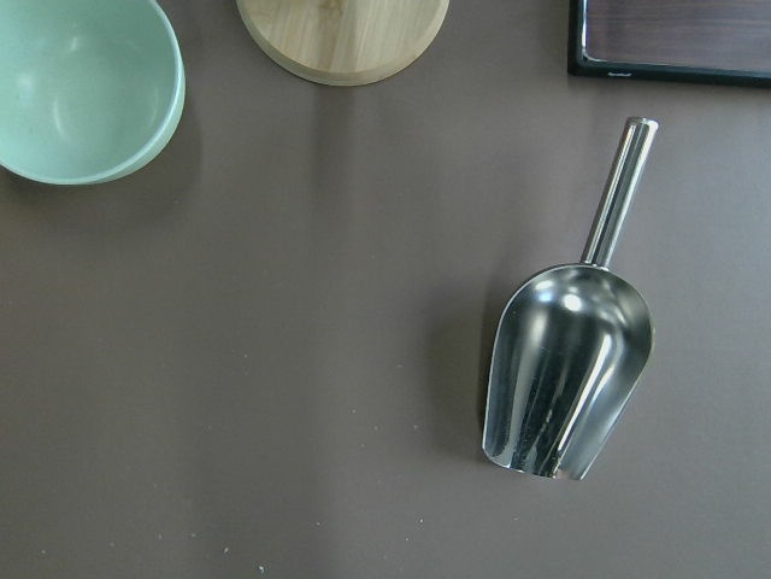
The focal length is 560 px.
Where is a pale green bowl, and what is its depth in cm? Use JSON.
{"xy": [92, 71], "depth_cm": 37.5}
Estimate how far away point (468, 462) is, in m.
0.380
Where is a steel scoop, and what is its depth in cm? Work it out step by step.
Position in the image: (574, 338)
Endpoints: (536, 273), (652, 329)
Size in pixels = sqrt((652 - 536)^2 + (329 - 273)^2) = 129 px
True size: about 8.0 cm
Depth = focal length * true size / size in pixels = 560 * 8.0 / 129 = 34.7 cm
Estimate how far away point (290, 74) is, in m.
0.386
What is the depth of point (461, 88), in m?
0.388
